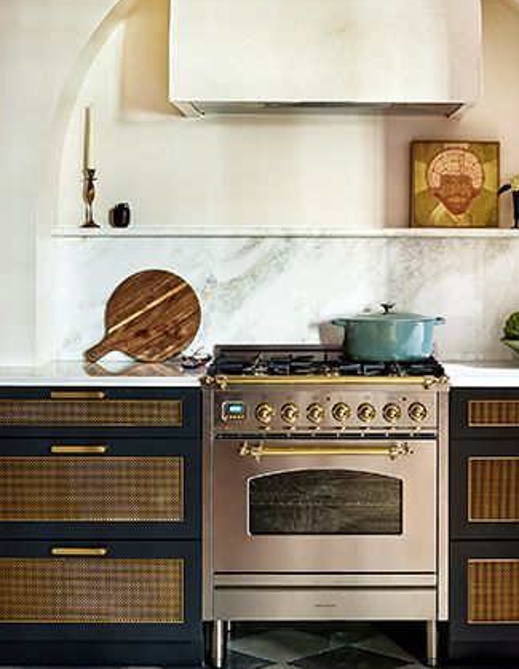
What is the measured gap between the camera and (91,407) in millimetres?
4437

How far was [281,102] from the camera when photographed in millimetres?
4710

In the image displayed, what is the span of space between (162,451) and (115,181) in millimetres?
1214

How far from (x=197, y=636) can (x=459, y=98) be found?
1.97 metres

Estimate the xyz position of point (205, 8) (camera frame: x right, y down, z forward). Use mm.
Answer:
(-185, -1108, 4667)

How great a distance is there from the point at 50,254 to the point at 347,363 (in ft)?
3.89

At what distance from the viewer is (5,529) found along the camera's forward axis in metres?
4.48

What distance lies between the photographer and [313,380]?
4476mm

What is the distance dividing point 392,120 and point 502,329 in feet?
2.90

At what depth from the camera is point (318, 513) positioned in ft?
14.8

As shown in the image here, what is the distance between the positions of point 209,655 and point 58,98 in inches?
77.9

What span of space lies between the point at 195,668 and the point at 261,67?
6.56 ft

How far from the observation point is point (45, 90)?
487cm

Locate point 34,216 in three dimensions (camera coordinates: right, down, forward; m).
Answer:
(-0.79, -0.42, 4.89)

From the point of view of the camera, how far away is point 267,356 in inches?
196

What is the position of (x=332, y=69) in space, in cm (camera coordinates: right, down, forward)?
(25, -90, 467)

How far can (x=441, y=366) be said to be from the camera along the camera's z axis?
15.4 feet

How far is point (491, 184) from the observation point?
5.09 metres
